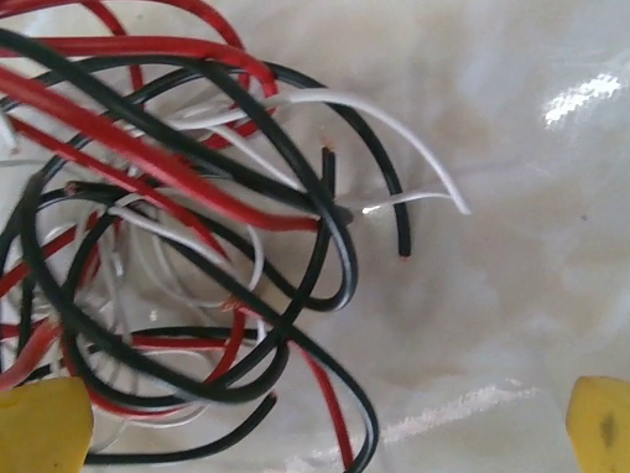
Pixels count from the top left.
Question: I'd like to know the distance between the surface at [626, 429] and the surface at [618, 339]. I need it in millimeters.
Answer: 40 mm

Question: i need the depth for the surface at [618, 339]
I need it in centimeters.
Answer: 11.2 cm

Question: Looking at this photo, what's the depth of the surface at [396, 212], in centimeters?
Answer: 12.1 cm

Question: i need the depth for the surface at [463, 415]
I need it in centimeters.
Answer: 12.6 cm

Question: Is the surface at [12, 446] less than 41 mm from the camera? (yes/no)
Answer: no

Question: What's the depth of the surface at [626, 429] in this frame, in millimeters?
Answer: 78 mm

